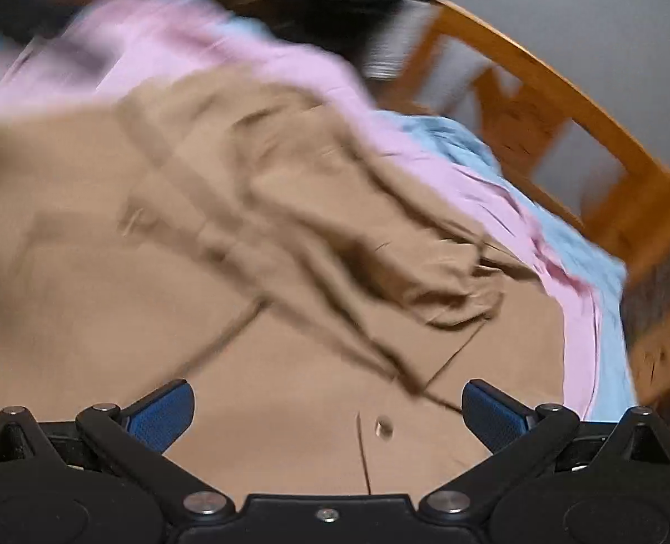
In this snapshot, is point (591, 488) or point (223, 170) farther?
point (223, 170)

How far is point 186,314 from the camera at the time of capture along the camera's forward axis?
0.827 feet

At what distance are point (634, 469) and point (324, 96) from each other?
1.895 ft

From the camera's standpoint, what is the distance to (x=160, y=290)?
25.2cm

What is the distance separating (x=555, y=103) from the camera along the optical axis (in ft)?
2.02

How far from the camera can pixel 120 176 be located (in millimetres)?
296

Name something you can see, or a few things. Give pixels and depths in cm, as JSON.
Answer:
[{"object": "small button", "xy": [383, 426], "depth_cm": 25.6}]

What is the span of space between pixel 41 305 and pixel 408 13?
106.3 centimetres

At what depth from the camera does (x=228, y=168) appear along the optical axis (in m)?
0.38

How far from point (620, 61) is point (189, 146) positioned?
2.27m

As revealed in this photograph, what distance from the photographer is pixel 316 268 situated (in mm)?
337

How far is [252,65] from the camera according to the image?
20.98 inches

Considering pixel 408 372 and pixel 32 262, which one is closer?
pixel 32 262

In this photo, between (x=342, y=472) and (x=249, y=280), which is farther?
(x=249, y=280)

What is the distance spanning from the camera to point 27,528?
3.9cm

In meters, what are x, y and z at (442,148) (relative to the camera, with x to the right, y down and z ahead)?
(0.186, -0.214, 0.682)

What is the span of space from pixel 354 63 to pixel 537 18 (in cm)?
139.5

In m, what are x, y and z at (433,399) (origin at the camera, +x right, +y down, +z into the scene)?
(0.074, 0.094, 0.293)
